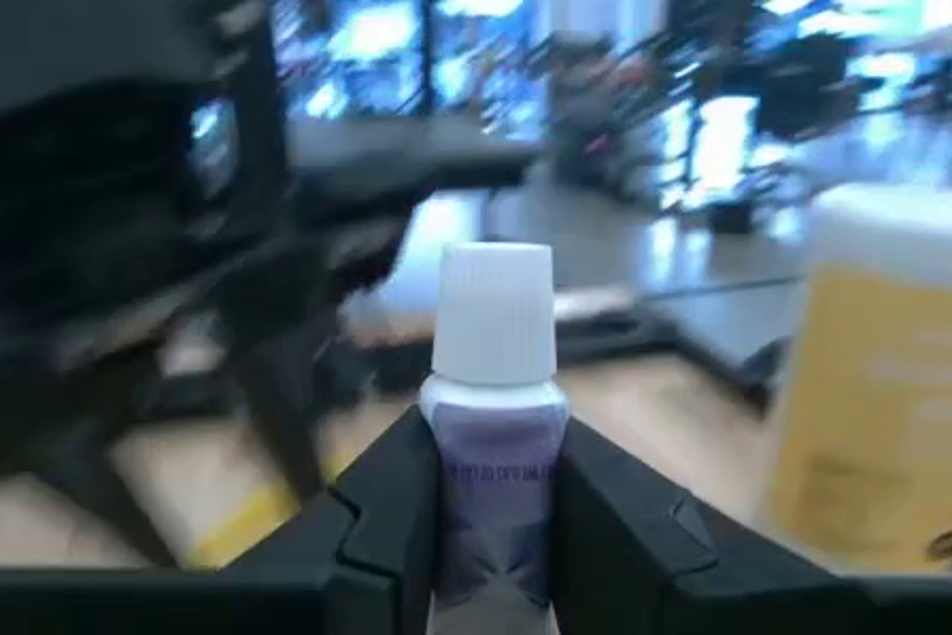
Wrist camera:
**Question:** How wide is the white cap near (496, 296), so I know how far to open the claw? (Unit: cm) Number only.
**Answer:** 1.5

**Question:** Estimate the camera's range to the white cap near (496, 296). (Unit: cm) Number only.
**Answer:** 8.9

